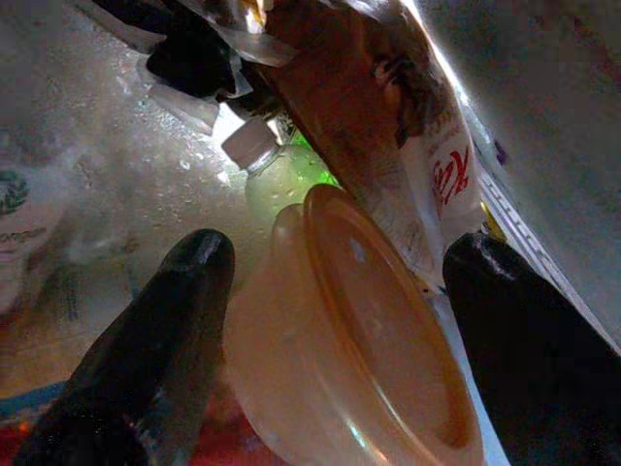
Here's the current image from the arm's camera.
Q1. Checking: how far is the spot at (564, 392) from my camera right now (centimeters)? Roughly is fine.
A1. The spot at (564, 392) sits about 6 cm away.

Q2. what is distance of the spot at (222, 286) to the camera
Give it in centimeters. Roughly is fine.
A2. The depth is 9 cm.

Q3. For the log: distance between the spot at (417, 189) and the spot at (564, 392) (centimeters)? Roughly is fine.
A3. I'd say 20 cm.

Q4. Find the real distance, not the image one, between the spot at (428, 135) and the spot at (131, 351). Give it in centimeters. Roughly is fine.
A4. Around 23 cm.

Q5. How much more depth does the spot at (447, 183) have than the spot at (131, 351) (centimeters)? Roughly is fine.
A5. The spot at (447, 183) is farther by 24 cm.

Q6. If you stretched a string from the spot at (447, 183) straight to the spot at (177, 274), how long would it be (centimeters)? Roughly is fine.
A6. Best guess: 26 cm.

